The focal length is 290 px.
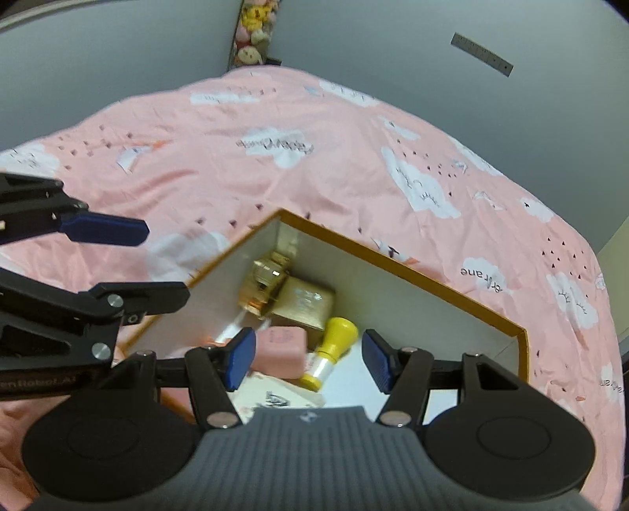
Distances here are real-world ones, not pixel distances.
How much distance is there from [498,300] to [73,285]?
0.691 metres

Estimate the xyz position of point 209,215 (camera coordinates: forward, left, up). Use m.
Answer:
(0.378, 0.136, 0.067)

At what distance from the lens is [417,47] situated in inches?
55.48

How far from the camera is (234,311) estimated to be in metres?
0.314

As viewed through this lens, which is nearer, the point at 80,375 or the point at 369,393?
the point at 80,375

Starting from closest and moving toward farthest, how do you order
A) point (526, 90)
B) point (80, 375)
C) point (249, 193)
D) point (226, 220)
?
point (80, 375) < point (226, 220) < point (249, 193) < point (526, 90)

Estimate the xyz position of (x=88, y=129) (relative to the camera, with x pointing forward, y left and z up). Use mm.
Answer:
(501, 537, 329)

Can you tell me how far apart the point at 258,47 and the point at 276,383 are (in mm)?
2195

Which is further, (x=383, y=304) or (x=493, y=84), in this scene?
(x=493, y=84)

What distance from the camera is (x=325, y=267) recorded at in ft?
1.049

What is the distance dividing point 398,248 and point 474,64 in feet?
5.720

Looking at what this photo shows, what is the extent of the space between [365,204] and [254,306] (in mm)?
311

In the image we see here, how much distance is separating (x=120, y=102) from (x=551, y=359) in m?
1.187

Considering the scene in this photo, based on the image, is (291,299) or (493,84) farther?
(493,84)

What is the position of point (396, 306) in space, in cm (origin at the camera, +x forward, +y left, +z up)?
(30.4, -9.2, -4.4)

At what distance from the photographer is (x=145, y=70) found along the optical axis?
119.0 centimetres

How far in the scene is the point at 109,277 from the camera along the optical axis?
0.318 m

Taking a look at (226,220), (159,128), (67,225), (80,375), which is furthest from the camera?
(159,128)

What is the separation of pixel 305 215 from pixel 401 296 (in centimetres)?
26.1

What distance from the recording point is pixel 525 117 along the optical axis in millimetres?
1357

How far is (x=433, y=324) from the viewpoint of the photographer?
293 mm

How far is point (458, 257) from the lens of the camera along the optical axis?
0.544 metres

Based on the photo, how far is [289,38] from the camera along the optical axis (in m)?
1.649
